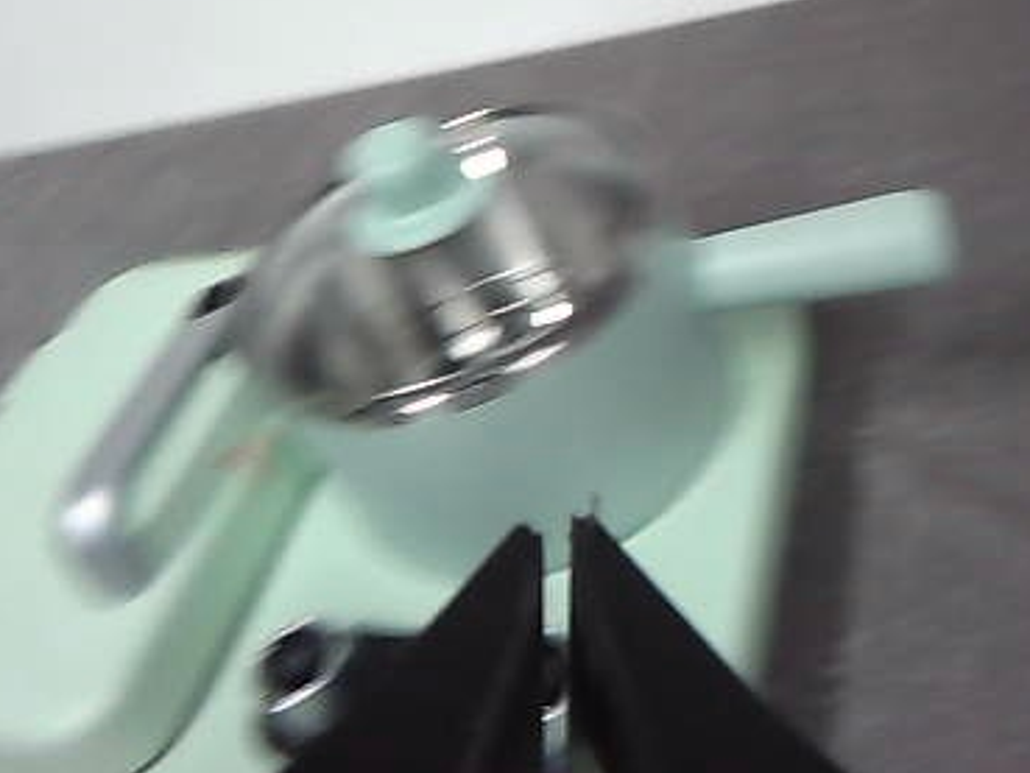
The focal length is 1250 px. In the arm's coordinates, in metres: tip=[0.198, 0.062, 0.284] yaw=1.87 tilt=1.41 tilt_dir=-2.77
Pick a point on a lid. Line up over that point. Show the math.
Lid: at (475, 241)
Going straight down, the gripper lands: below the image
Offset right in the image ≈ -0.071 m
Offset up in the image ≈ 0.272 m
Image right, in the arm's axes = (cos(yaw), sin(yaw)) = (cos(1.87), sin(1.87)) = (-0.295, 0.956)
Image up, in the arm's axes = (-sin(yaw), cos(yaw)) = (-0.956, -0.295)
Move = offset right × image right + offset up × image up = -0.071 × (-0.295, 0.956) + 0.272 × (-0.956, -0.295) = (-0.239, -0.148) m
New position = tip + move = (0.198, 0.062) + (-0.239, -0.148) = (-0.041, -0.086) m
Length of the move = √((-0.239)² + (-0.148)²) = 0.281 m
Lined up to begin with (within 0.02 m)? 0.281 ≥ 0.02, so no
